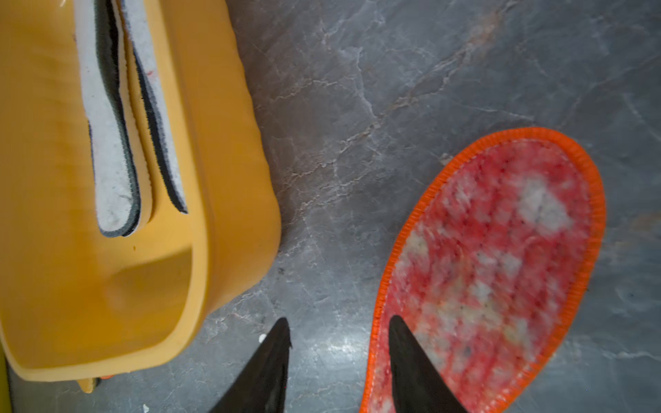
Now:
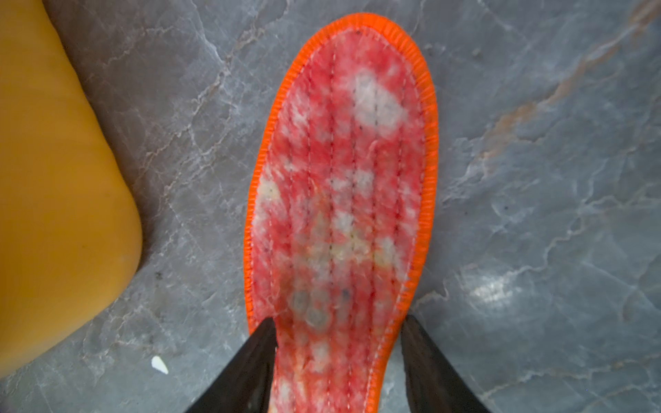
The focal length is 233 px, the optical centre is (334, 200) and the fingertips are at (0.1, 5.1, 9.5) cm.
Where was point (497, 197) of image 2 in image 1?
[624, 283]
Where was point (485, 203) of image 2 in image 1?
[609, 286]
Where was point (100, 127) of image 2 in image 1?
[262, 147]
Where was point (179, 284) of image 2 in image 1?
[297, 282]
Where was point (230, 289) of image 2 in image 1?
[342, 297]
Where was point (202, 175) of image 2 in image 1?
[337, 201]
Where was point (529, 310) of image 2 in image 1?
[640, 394]
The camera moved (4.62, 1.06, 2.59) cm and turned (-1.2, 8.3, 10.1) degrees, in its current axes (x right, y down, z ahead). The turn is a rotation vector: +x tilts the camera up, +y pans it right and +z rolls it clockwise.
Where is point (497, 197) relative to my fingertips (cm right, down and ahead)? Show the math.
Same point in image 1: (624, 283)
Lens distortion: small
With the camera's turn undone = (624, 283) rotated by (1.2, -8.3, -10.1) degrees = (557, 224)
Parallax in x = 557 - 497 = 60 px
Pixels from centre = 557 - 334 = 223 px
Depth = (focal length * move right - pixels from centre * move ahead) / parallax = (233 * 4.62 - 223 * 2.59) / 60 = (1076.46 - 577.57) / 60 = 498.89 / 60 = 8.3 cm
Right of the camera = (x - centre x) * depth / focal length = (497 - 334) * 8.3 / 233 = 5.8 cm
Down from the camera = (y - centre y) * depth / focal length = (197 - 200) * 8.3 / 233 = -0.1 cm
From the fingertips = (right, down, depth) - fingertips = (5.8, -0.1, 8.3) - (0.1, 5.1, 9.5) = (5.7, -5.2, -1.2) cm
Would closing now pinch that exact spot? no
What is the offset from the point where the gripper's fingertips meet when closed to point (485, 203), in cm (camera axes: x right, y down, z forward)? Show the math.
Same point in image 1: (609, 286)
Lens distortion: small
With the camera's turn undone = (609, 286) rotated by (1.2, -8.3, -10.1) degrees = (547, 229)
Parallax in x = 547 - 485 = 62 px
Pixels from centre = 547 - 334 = 213 px
Depth = (focal length * move right - pixels from centre * move ahead) / parallax = (233 * 4.62 - 213 * 2.59) / 62 = (1076.46 - 551.67) / 62 = 524.79 / 62 = 8.5 cm
Right of the camera = (x - centre x) * depth / focal length = (485 - 334) * 8.5 / 233 = 5.5 cm
Down from the camera = (y - centre y) * depth / focal length = (203 - 200) * 8.5 / 233 = 0.1 cm
From the fingertips = (right, down, depth) - fingertips = (5.5, 0.1, 8.5) - (0.1, 5.1, 9.5) = (5.4, -5.0, -1.0) cm
Would closing now pinch that exact spot? no
